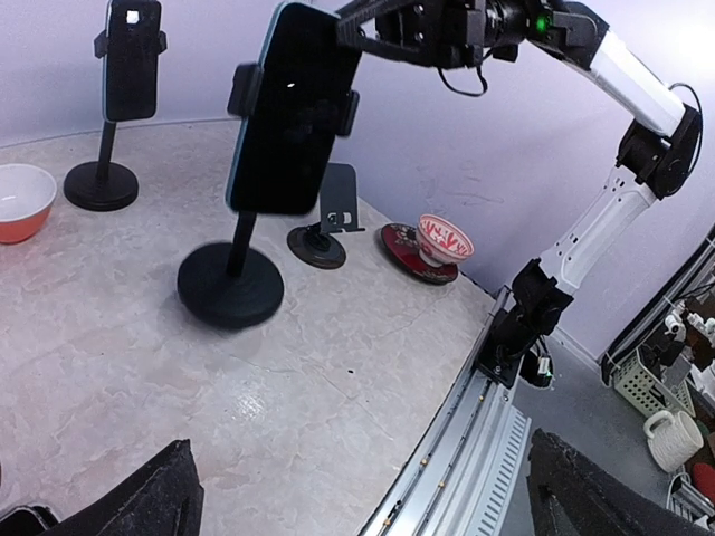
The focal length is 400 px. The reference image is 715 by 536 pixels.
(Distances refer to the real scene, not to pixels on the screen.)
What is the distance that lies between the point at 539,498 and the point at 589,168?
0.727m

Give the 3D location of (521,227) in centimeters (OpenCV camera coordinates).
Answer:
(32.6, -8.3, 74.7)

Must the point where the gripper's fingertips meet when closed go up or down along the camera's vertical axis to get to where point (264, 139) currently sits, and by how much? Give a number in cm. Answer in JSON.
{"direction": "up", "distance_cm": 13.6}

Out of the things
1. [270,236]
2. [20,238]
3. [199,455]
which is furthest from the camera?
[270,236]

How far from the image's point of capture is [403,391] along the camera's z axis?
44.5 centimetres

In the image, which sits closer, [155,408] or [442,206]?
[155,408]

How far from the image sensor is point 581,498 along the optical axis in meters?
0.065

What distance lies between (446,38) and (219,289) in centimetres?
28.5

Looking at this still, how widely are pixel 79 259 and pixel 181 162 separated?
0.301 m

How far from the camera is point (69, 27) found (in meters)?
0.417

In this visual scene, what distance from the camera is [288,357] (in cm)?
41.0

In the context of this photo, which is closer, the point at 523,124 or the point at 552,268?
the point at 552,268

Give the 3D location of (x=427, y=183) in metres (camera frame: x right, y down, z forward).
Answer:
(0.145, -0.180, 0.816)

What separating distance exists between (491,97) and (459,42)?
1.688 ft

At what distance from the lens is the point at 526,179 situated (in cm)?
71.2

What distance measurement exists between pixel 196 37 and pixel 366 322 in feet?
2.090

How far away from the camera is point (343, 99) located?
25.8cm

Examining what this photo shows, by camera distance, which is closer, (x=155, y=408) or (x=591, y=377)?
(x=155, y=408)

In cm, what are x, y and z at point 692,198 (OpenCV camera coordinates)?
(63.1, -13.3, 55.2)

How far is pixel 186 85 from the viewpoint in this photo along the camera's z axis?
708 mm

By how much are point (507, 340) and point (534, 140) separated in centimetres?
38.8

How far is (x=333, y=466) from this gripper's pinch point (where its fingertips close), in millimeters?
271

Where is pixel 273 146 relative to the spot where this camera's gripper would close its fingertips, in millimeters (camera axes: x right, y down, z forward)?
(-58, -132, 157)

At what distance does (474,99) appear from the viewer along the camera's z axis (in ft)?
2.335

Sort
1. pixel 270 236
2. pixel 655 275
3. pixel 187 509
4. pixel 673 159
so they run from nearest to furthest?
pixel 187 509, pixel 673 159, pixel 270 236, pixel 655 275

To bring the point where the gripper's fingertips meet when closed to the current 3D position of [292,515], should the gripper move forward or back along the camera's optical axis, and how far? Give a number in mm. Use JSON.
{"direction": "forward", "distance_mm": 182}

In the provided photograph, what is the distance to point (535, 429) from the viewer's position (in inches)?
19.03
